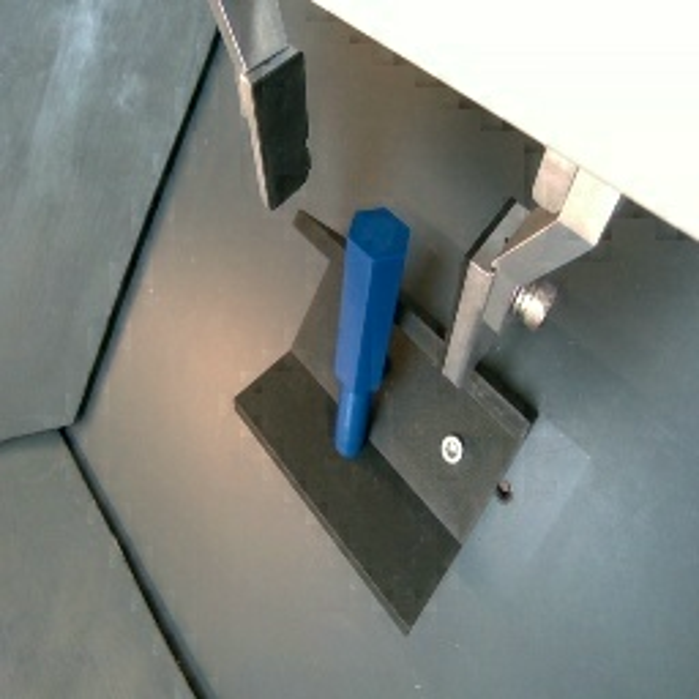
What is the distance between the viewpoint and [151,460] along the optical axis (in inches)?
12.16

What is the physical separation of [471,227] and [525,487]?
0.10 m

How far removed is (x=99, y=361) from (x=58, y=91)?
15.0 cm

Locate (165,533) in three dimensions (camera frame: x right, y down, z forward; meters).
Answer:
(-0.125, 0.098, 0.300)

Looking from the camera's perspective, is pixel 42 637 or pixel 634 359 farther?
pixel 42 637

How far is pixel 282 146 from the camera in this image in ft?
0.51

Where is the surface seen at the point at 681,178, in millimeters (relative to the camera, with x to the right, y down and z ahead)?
(42, -16, 52)

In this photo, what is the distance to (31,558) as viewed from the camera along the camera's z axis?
12.01 inches

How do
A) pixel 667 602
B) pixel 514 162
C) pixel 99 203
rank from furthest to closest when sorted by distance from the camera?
pixel 99 203 → pixel 514 162 → pixel 667 602

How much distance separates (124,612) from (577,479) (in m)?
0.29

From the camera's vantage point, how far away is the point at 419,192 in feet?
0.72

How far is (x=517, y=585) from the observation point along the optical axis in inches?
7.58

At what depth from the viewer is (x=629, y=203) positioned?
177mm

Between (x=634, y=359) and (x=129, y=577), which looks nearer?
(x=634, y=359)

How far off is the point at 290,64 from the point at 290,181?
0.03 m

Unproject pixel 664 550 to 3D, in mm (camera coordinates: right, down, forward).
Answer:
(128, 60, 168)

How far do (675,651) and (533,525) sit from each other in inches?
2.29

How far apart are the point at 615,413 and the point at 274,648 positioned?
0.21m

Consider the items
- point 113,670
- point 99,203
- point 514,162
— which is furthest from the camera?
point 99,203

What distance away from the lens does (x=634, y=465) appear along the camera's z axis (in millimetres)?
173

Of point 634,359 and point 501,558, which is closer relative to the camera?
point 634,359

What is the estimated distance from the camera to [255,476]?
0.26 metres

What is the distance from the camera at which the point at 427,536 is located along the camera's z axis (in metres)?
0.20
